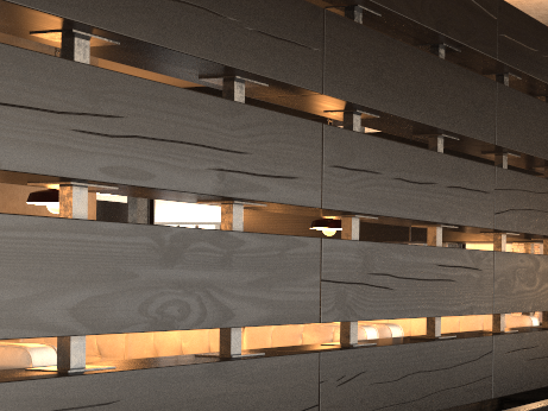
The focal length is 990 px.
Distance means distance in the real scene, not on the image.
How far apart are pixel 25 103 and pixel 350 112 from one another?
1.40 meters

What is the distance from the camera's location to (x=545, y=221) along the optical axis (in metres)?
4.94

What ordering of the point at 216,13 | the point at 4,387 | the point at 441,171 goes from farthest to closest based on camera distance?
the point at 441,171 → the point at 216,13 → the point at 4,387

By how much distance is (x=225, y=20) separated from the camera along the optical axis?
3.27m

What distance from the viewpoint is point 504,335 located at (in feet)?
15.0

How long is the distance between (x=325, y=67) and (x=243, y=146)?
496mm

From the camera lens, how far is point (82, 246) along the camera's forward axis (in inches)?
113

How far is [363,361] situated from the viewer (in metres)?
3.73

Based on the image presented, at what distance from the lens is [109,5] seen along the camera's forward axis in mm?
2964

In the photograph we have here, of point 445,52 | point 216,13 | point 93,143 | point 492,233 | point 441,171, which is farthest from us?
point 492,233

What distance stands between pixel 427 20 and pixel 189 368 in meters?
1.76

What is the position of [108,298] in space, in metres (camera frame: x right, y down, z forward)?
(-0.39, 0.24, 2.92)

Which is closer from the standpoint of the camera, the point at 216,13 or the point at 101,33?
the point at 101,33

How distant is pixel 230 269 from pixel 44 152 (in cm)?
66

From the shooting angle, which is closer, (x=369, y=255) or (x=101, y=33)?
(x=101, y=33)

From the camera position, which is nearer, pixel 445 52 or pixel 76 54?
pixel 76 54

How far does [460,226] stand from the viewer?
14.3 ft

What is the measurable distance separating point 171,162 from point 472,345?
1.77 meters

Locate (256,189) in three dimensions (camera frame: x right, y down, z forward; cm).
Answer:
(-5, -5, 335)

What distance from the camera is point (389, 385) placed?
12.6 ft

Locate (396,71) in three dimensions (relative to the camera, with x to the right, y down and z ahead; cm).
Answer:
(43, -51, 395)

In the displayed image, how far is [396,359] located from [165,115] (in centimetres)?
134

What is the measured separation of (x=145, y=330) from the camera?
9.85ft
